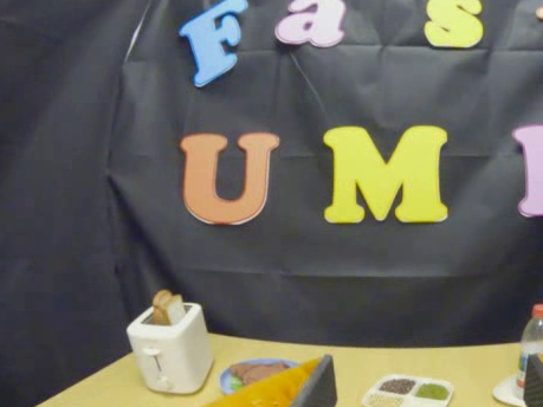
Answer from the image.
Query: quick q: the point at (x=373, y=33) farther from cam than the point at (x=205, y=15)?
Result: Nope.
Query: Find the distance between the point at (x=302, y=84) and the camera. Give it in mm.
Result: 1108
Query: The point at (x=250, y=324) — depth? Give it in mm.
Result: 1107
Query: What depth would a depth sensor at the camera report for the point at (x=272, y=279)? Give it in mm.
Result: 1094
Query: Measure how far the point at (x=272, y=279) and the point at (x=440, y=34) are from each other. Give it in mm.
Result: 989
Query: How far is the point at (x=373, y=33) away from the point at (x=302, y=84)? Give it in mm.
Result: 289
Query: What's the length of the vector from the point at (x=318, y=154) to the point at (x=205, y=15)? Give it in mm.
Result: 774
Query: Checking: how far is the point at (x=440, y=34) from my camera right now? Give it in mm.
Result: 993
